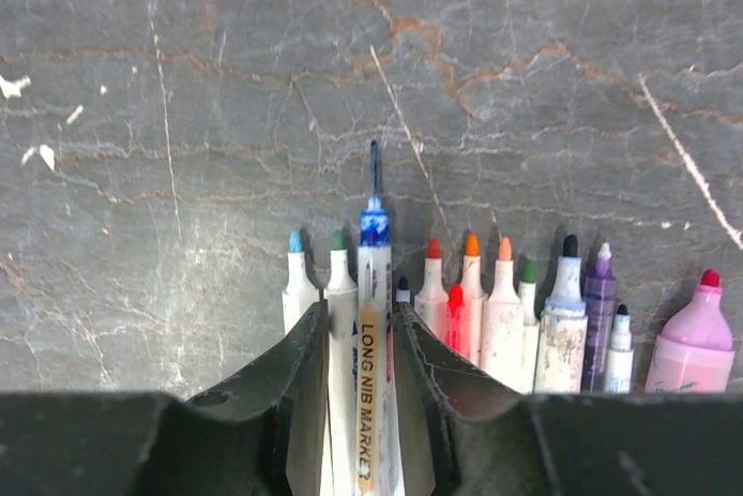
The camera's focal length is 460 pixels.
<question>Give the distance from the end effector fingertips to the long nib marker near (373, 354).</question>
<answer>1.6 cm</answer>
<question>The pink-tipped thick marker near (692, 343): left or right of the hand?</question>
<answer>Right</answer>
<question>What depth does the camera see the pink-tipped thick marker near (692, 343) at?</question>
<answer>15.1 cm</answer>
